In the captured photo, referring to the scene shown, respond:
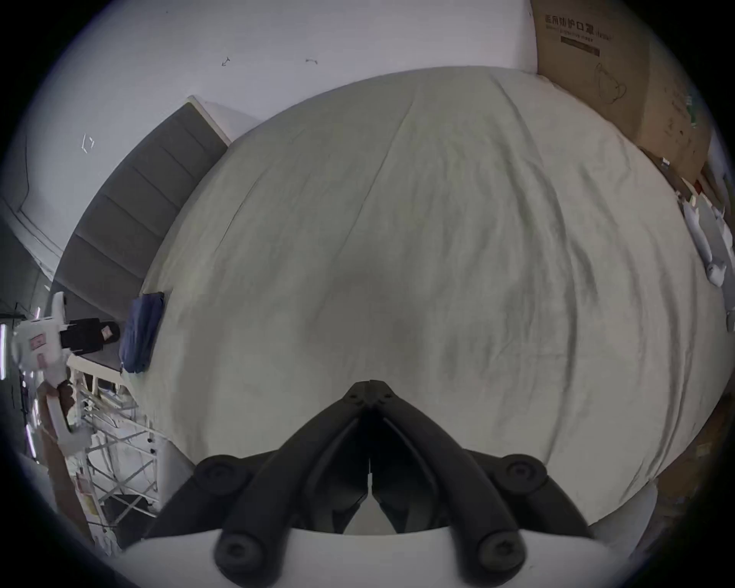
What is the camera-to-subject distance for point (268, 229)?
0.916 ft

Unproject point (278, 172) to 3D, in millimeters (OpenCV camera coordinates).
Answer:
(-169, -233, 352)

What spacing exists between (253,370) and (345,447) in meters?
0.174

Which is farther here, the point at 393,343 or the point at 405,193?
the point at 405,193

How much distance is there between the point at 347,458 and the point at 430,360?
0.337ft

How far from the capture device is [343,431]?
0.211ft

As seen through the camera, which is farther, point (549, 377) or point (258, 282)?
point (258, 282)

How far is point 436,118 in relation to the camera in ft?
0.924

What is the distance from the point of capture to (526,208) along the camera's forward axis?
0.170 meters

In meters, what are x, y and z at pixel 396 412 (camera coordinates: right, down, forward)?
(0.011, 0.044, 0.073)

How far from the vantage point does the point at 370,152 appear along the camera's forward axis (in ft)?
0.921

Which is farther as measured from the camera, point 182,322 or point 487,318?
point 182,322

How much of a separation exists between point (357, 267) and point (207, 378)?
233mm

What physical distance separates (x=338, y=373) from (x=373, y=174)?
0.239 m

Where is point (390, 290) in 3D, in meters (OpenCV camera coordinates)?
(0.020, -0.004, 0.184)

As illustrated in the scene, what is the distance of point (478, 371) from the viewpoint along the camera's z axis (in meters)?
0.136

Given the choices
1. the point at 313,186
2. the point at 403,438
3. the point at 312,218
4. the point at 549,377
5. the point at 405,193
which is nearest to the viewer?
the point at 403,438

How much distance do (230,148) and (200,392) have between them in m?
1.039

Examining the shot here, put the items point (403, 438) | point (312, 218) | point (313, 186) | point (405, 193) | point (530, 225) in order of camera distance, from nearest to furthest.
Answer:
point (403, 438), point (530, 225), point (405, 193), point (312, 218), point (313, 186)

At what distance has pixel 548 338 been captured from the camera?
12.5 cm

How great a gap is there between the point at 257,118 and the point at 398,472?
124.9cm

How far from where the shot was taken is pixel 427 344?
157 millimetres

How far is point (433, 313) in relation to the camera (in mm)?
165
